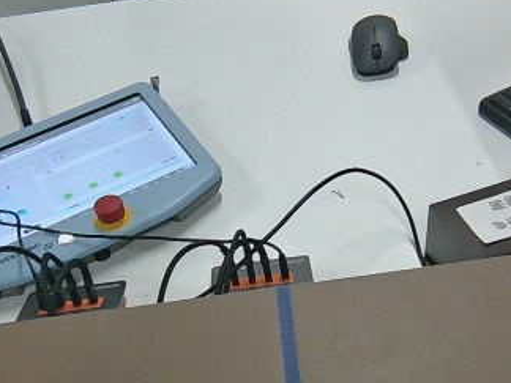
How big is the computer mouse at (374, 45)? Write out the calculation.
True size ≈ 6.7 cm
Opposite edges: (351, 50), (405, 39)
Apparent size = √((405 − 351)² + (50 − 39)²) = 55 px
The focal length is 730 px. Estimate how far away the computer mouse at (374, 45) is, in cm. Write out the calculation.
Depth = focal length × true size ÷ apparent size = 730 × 6.7 ÷ 55 = 88.9 cm
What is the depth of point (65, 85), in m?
0.937
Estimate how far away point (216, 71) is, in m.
0.925
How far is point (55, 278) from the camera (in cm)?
63.3
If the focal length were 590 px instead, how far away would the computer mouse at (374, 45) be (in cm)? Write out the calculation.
Depth = focal length × true size ÷ apparent size = 590 × 6.7 ÷ 55 = 71.9 cm
